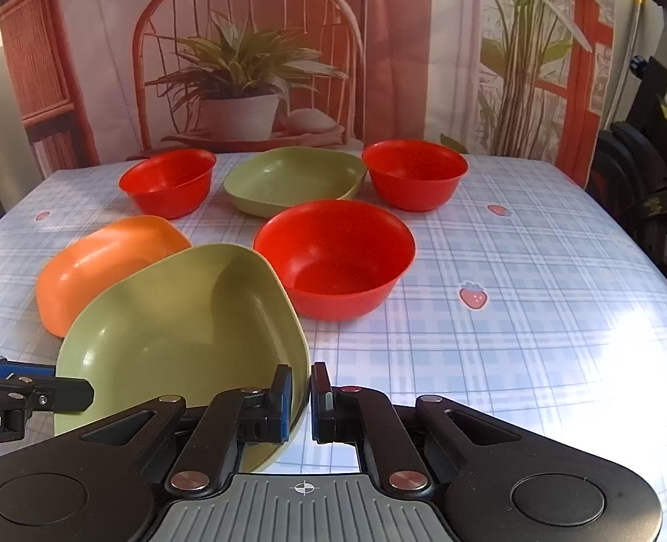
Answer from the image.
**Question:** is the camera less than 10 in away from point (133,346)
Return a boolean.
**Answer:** true

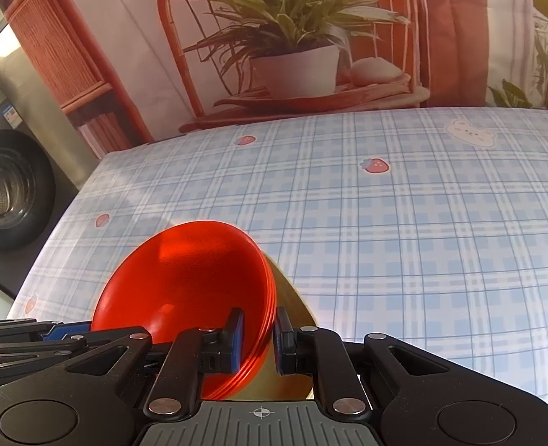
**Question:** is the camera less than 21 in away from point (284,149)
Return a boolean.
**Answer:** true

